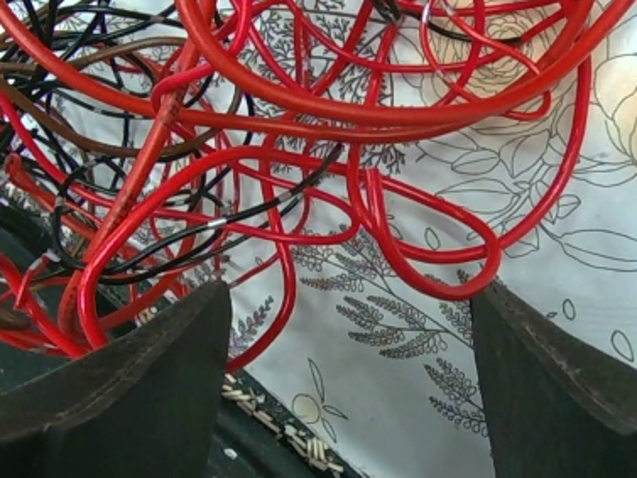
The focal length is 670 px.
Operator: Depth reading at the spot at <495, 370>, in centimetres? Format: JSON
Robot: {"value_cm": 12.6}
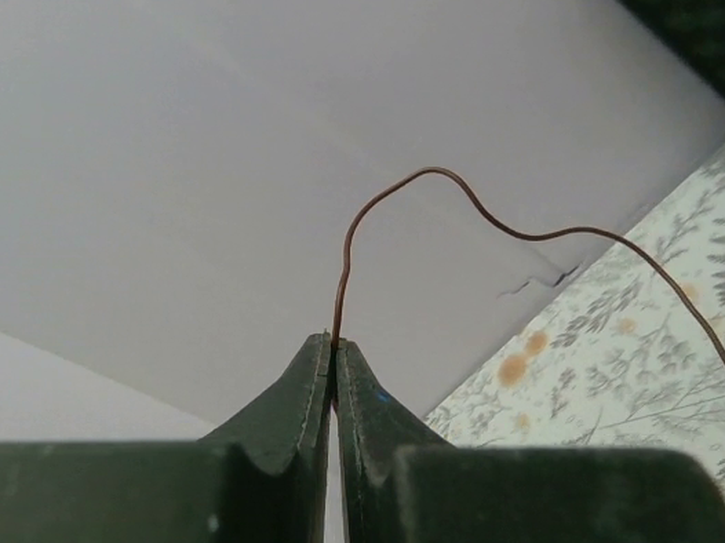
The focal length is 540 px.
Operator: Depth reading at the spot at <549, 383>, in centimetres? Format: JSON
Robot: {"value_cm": 55.0}
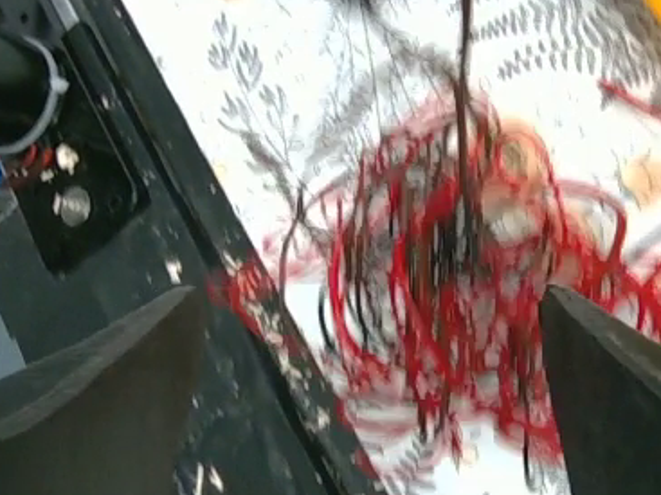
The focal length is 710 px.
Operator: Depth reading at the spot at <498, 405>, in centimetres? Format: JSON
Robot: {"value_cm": 27.5}
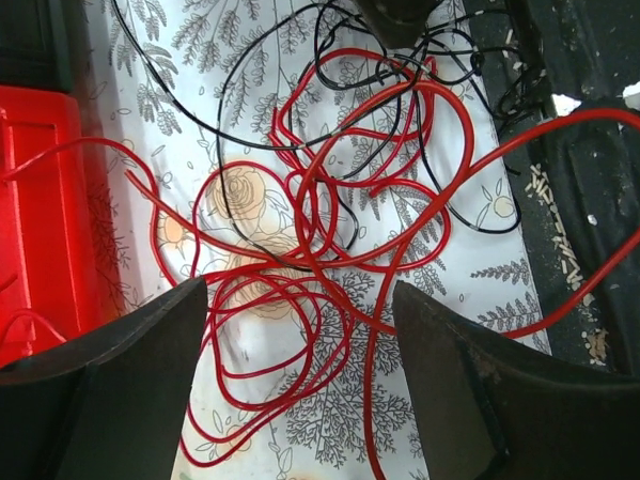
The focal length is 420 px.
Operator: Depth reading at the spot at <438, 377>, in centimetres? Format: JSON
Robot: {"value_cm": 10.1}
